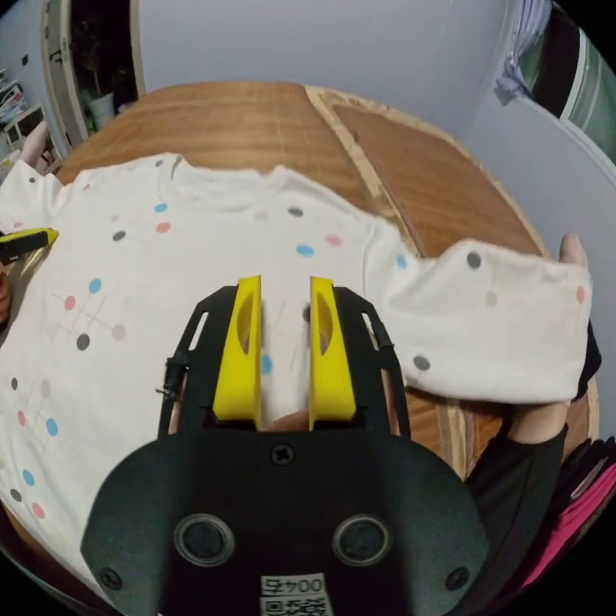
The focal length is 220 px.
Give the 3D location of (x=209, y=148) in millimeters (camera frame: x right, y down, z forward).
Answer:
(-209, -342, 362)

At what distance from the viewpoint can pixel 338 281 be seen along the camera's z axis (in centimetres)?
26.1

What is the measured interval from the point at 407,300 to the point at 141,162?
0.54 meters

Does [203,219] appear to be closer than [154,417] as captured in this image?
No

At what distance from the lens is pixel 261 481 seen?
0.139ft

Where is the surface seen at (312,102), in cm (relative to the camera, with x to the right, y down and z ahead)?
(3.6, -79.7, 62.7)

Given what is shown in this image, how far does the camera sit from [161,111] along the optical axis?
0.46 m

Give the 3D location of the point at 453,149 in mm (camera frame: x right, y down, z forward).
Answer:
(712, -719, 738)

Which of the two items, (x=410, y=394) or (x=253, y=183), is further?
(x=253, y=183)

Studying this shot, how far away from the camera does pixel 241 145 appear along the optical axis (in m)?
0.38

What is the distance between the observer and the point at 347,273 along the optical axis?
0.882ft

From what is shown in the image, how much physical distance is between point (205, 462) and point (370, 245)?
293 millimetres

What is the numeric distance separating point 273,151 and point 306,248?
283 millimetres

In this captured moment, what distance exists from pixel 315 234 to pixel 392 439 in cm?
27.7

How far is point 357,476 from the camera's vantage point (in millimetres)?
45

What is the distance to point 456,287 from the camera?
0.769ft

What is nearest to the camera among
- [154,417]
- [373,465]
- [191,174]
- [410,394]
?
[373,465]

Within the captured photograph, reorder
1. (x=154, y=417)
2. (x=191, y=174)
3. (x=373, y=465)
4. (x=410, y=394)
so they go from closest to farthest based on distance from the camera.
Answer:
(x=373, y=465) → (x=154, y=417) → (x=410, y=394) → (x=191, y=174)

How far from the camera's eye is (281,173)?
1.047 ft

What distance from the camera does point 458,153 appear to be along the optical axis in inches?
28.61

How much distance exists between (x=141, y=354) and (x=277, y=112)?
0.74 m

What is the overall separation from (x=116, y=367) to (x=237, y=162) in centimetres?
39.2

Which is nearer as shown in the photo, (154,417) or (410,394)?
(154,417)
